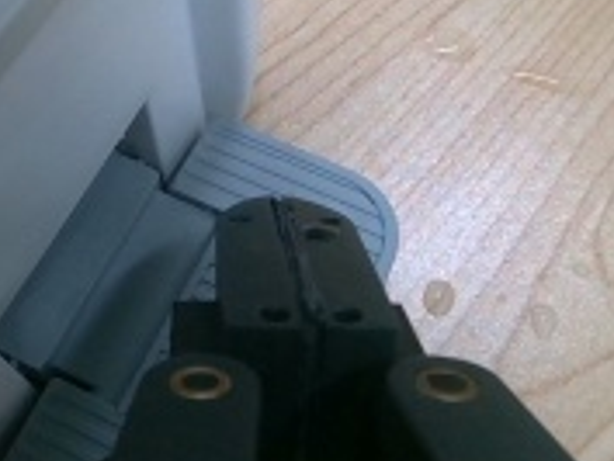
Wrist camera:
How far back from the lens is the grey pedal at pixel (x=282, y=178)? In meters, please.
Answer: 0.118 meters
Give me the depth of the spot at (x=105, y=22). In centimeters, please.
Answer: 8.1 centimeters
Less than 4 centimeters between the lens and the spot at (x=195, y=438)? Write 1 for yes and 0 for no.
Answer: 0
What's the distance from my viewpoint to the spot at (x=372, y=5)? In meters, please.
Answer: 0.158 meters
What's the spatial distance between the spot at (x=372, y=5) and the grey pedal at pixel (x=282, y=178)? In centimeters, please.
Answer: 5.8 centimeters
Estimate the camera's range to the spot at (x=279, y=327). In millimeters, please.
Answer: 77 millimeters
